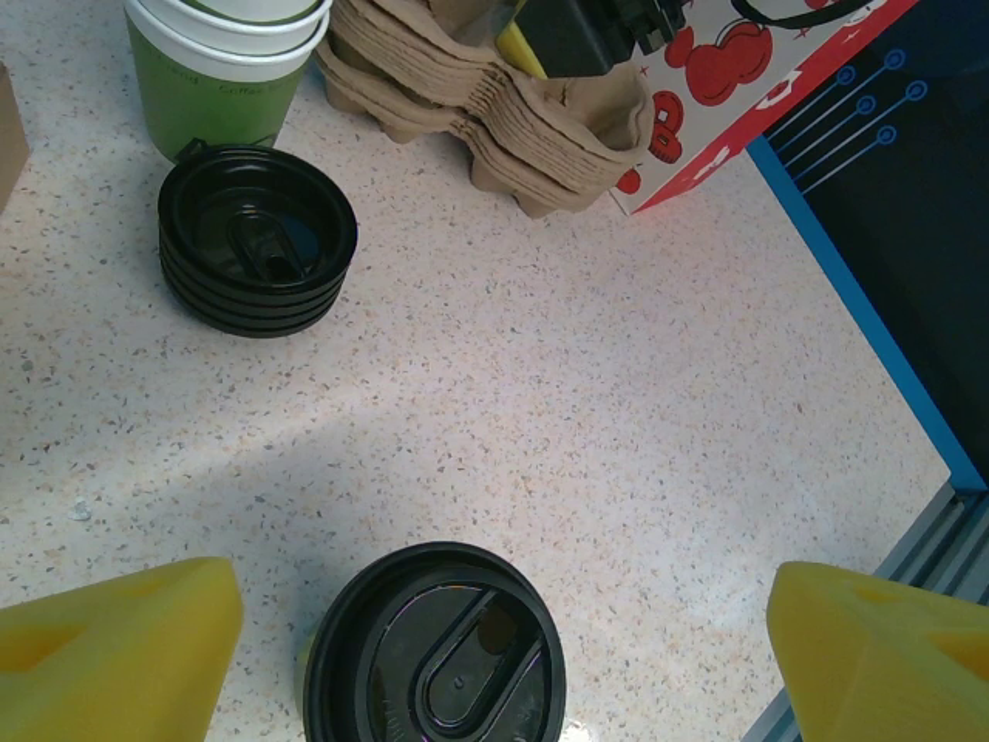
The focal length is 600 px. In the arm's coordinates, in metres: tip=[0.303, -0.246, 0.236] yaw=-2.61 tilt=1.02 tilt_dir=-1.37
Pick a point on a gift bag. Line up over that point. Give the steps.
Gift bag: at (744, 61)
Where the gripper would land: (329, 628)
Error right in the image: about 0.214 m
Error up in the image: about 0.345 m
Image right, in the arm's axes = (cos(yaw), sin(yaw)) = (cos(-2.61), sin(-2.61)) = (-0.862, -0.507)
Image up, in the arm's axes = (-sin(yaw), cos(yaw)) = (0.507, -0.862)
Move = error right * image right + error up * image up = 0.214 * (-0.862, -0.507) + 0.345 * (0.507, -0.862) = (-0.010, -0.406) m
Target = tip + move = (0.303, -0.246) + (-0.010, -0.406) = (0.293, -0.652) m
Distance to move = sqrt((-0.010)^2 + (-0.406)^2) = 0.406 m
Lined up before the move (within 0.02 m)? 0.406 >= 0.02, so no
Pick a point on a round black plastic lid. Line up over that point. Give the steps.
Round black plastic lid: at (252, 217)
Where the gripper would land: (329, 628)
Error right in the image: about -0.049 m
Error up in the image: about 0.191 m
Image right, in the arm's axes = (cos(yaw), sin(yaw)) = (cos(-2.61), sin(-2.61)) = (-0.862, -0.507)
Image up, in the arm's axes = (-sin(yaw), cos(yaw)) = (0.507, -0.862)
Move = error right * image right + error up * image up = -0.049 * (-0.862, -0.507) + 0.191 * (0.507, -0.862) = (0.139, -0.140) m
Target = tip + move = (0.303, -0.246) + (0.139, -0.140) = (0.442, -0.386) m
Distance to move = sqrt(0.139^2 + (-0.140)^2) = 0.197 m
Lined up before the move (within 0.02 m)? 0.197 >= 0.02, so no
